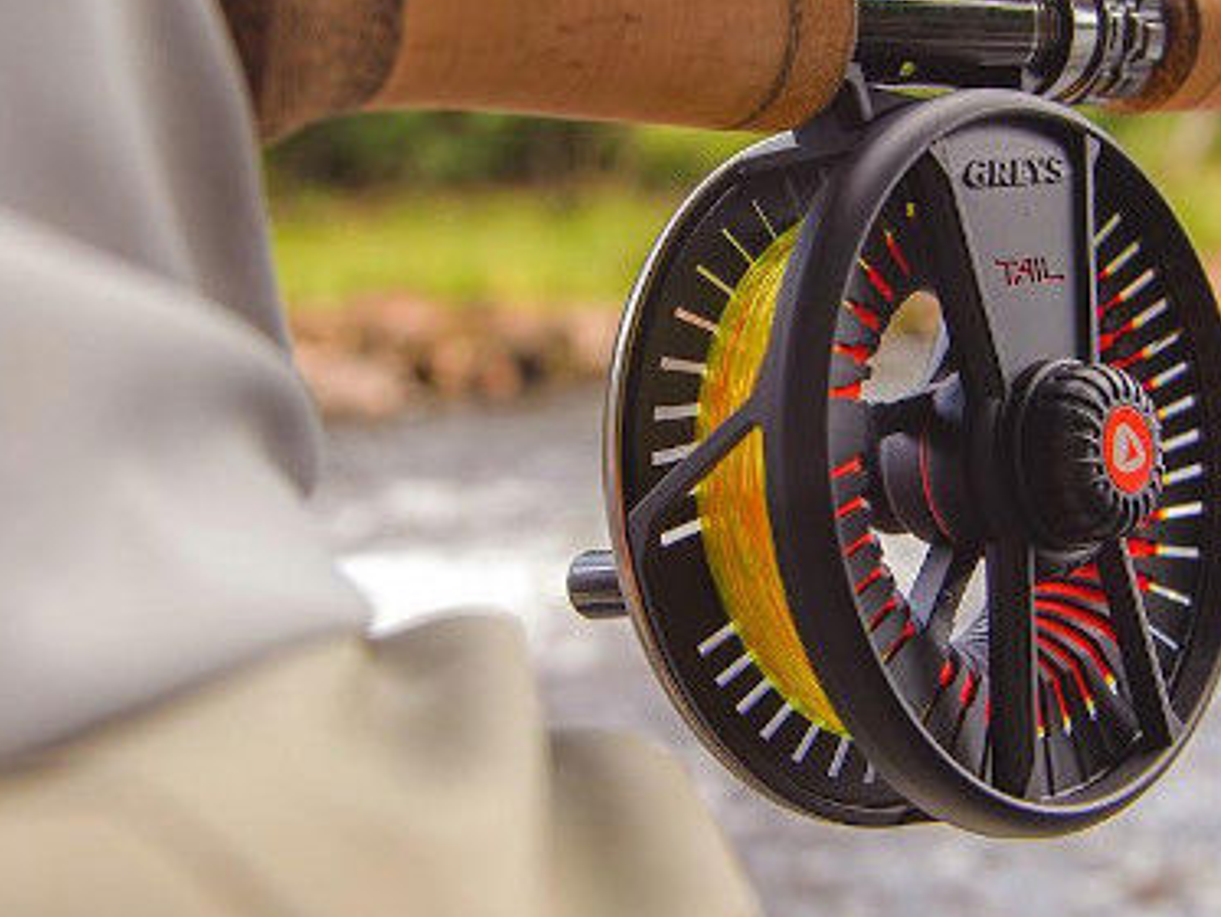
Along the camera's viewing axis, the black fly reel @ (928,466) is 46.6 cm out.
